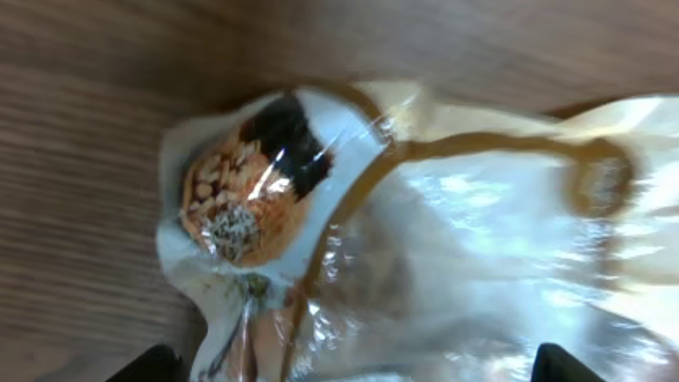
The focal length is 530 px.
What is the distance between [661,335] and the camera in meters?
0.15

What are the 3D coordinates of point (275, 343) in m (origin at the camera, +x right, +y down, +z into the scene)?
(-0.016, 0.038, 0.132)

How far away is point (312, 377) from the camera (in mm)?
136

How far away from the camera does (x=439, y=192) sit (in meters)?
0.13

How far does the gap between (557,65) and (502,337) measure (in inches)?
2.99

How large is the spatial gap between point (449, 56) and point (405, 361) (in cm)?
8.2

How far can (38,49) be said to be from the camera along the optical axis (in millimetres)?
131

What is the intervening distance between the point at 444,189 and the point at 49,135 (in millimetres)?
103

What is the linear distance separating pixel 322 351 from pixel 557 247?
0.226 ft

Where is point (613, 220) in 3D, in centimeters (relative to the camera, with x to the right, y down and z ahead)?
(7.4, 0.8, 14.0)

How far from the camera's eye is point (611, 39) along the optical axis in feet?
0.46

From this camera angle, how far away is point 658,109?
5.65 inches

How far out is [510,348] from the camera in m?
0.15

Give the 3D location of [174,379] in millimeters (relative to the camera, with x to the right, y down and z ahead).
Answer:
(-29, 33, 94)

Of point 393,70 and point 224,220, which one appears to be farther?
point 393,70

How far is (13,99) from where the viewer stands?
0.442ft

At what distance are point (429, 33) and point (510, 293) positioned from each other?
0.240ft

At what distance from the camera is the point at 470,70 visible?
0.14m

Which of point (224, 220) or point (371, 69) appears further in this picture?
point (371, 69)
